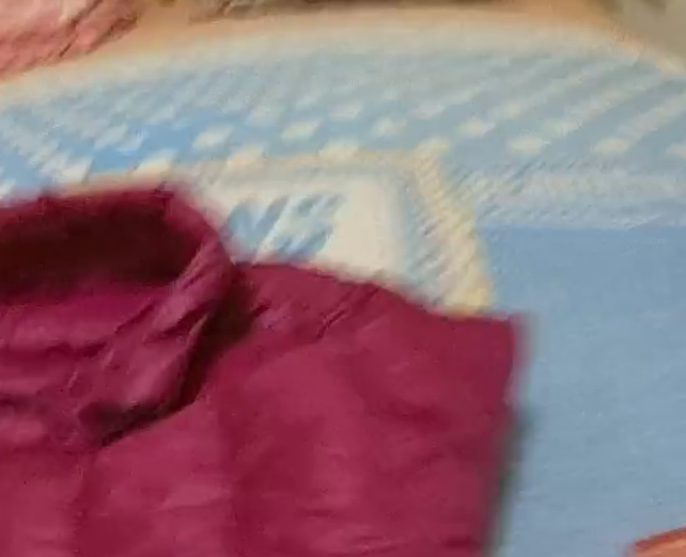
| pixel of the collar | (39, 259) |
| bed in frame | 1 |
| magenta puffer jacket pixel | (79, 461) |
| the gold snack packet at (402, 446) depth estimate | gold snack packet not found |
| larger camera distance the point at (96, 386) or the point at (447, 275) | the point at (447, 275) |
